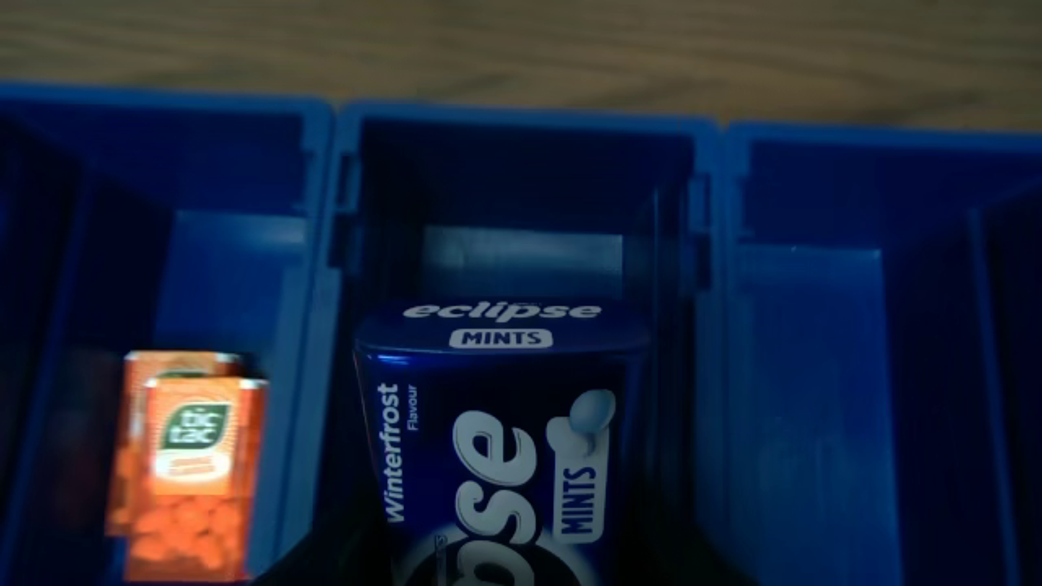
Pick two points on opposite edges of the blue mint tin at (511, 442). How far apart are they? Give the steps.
True size: about 3.2 cm
Endpoints: (370, 442), (626, 442)
Size in pixels = 626 - 370 = 256 px
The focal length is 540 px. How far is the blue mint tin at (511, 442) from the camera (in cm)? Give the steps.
Distance = focal length * true size / size in pixels = 540 * 3.2 / 256 = 6.8 cm
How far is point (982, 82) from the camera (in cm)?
23.6
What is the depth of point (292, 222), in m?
0.21
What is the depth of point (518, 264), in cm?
21.0
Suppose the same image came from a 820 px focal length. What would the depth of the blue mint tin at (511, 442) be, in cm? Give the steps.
Distance = focal length * true size / size in pixels = 820 * 3.2 / 256 = 10.2 cm
